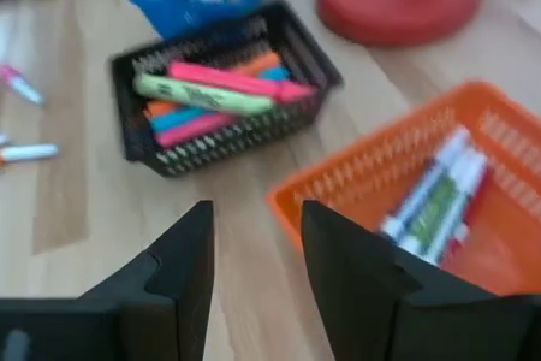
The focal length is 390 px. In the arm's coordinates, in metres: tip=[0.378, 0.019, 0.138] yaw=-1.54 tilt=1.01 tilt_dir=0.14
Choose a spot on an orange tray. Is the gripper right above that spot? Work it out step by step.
Orange tray: at (459, 193)
Where the gripper would land: (282, 328)
Offset right in the picture ≈ 0.110 m
Offset up in the picture ≈ 0.065 m
Picture right, in the arm's axes = (cos(yaw), sin(yaw)) = (cos(-1.54), sin(-1.54)) = (0.031, -1.000)
Picture up, in the arm's axes = (-sin(yaw), cos(yaw)) = (1.000, 0.031)
Move = offset right × picture right + offset up × picture up = 0.110 × (0.031, -1.000) + 0.065 × (1.000, 0.031) = (0.068, -0.108) m
New position = tip + move = (0.378, 0.019) + (0.068, -0.108) = (0.446, -0.089) m
Distance to move = √(0.068² + (-0.108)²) = 0.128 m
Lined up (within 0.02 m)? 0.128 ≥ 0.02, so no
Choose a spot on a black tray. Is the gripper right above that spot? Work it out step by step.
Black tray: at (219, 98)
Where the gripper would land: (282, 328)
Offset right in the picture ≈ -0.032 m
Offset up in the picture ≈ 0.155 m
Picture right, in the arm's axes = (cos(yaw), sin(yaw)) = (cos(-1.54), sin(-1.54)) = (0.031, -1.000)
Picture up, in the arm's axes = (-sin(yaw), cos(yaw)) = (1.000, 0.031)
Move = offset right × picture right + offset up × picture up = -0.032 × (0.031, -1.000) + 0.155 × (1.000, 0.031) = (0.154, 0.037) m
New position = tip + move = (0.378, 0.019) + (0.154, 0.037) = (0.532, 0.056) m
Distance to move = √(0.154² + 0.037²) = 0.158 m
Lined up (within 0.02 m)? 0.158 ≥ 0.02, so no
